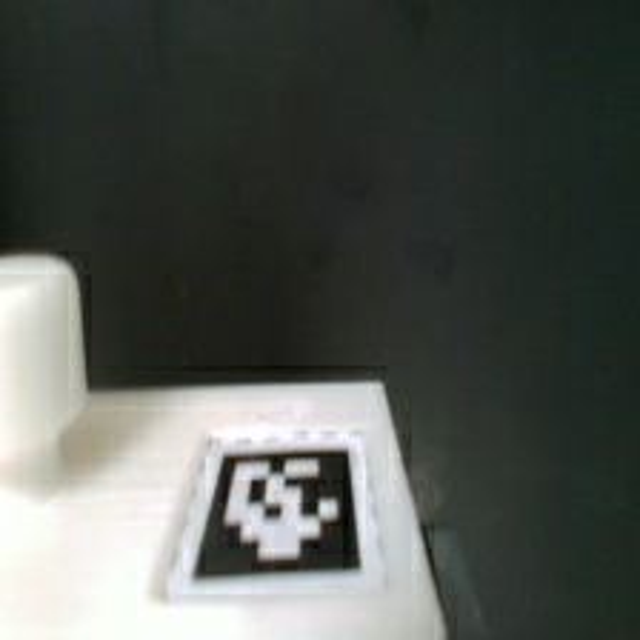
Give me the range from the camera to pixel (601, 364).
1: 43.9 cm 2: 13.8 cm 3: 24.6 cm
2
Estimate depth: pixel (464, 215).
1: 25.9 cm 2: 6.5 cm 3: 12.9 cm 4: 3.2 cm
3
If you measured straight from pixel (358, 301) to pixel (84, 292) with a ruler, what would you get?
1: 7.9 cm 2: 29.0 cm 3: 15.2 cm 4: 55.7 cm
1
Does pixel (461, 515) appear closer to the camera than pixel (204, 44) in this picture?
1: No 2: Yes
1
